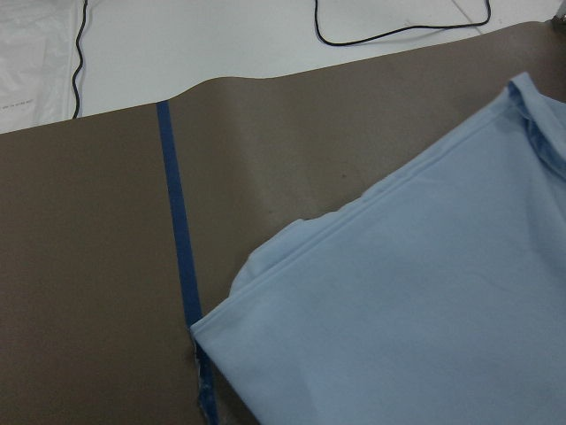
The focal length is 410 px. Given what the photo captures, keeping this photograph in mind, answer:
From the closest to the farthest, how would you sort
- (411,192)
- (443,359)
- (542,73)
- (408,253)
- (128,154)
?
(443,359) < (408,253) < (411,192) < (128,154) < (542,73)

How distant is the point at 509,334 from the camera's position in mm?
237

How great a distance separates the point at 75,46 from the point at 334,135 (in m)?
0.43

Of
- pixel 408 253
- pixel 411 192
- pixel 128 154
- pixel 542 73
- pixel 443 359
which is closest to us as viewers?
pixel 443 359

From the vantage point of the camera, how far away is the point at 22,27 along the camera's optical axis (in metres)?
0.58

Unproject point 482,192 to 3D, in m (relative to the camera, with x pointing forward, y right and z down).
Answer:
(0.289, 0.140, -0.016)

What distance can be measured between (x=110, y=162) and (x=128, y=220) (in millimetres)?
57

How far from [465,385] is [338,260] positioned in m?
0.10

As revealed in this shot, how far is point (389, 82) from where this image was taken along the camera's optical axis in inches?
13.81

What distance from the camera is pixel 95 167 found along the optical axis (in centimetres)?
31.2

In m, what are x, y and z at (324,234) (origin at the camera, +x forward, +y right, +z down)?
(0.275, 0.027, 0.013)

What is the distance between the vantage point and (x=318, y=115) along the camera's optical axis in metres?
0.33

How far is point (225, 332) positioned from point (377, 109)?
0.21m

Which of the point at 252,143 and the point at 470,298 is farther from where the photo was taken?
the point at 252,143

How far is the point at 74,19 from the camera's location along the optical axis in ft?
1.93

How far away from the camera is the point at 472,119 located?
0.33 m

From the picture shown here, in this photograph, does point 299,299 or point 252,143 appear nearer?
point 299,299

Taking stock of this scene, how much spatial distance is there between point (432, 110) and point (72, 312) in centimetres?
30.0

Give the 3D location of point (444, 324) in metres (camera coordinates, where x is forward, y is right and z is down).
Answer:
(0.241, 0.094, 0.064)

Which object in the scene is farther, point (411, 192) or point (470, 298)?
point (411, 192)

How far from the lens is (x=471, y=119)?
0.33m

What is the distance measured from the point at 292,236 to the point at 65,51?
47.0 cm

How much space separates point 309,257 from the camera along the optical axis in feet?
0.88
